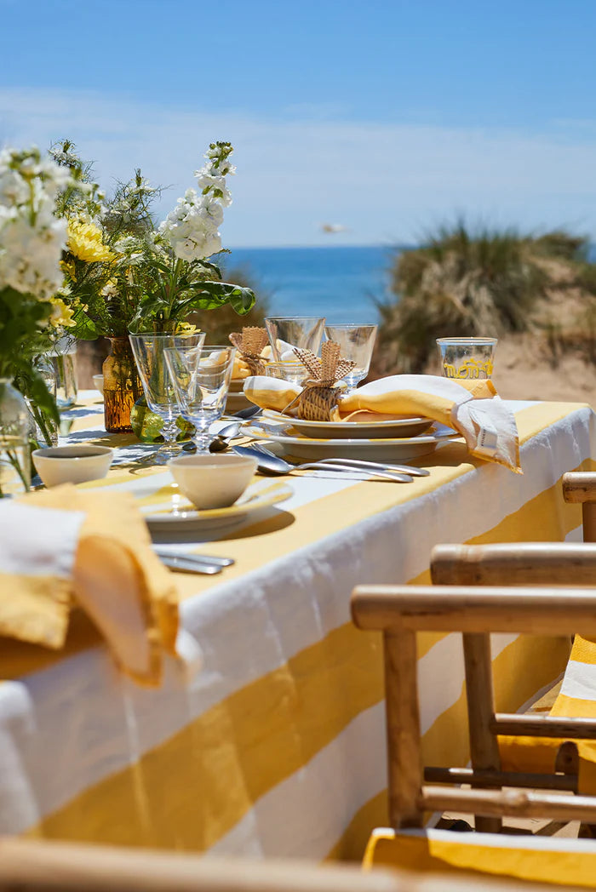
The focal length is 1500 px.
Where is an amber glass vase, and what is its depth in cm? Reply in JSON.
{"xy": [119, 386], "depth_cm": 212.4}
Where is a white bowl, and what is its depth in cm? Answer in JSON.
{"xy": [212, 478], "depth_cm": 152.8}
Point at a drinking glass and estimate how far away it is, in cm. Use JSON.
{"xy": [161, 382], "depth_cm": 183.1}
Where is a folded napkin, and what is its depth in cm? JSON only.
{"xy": [424, 402], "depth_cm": 189.6}
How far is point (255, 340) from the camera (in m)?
2.364
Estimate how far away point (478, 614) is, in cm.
141.4
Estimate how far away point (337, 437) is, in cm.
192.8
